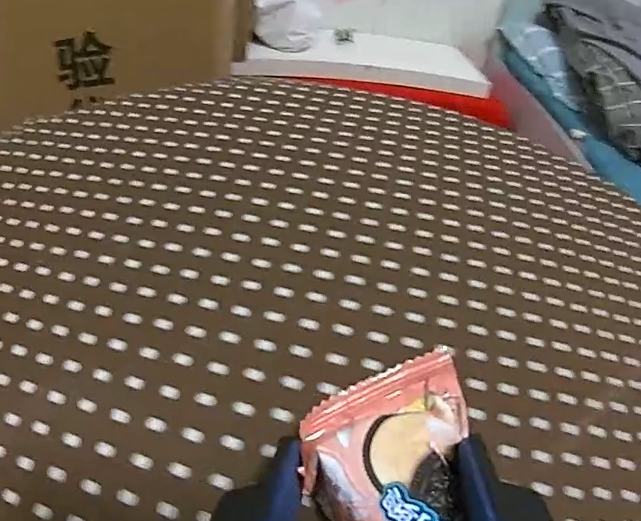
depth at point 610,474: 5 inches
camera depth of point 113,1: 25 inches
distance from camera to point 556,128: 43 inches
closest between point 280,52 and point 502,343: point 502,343
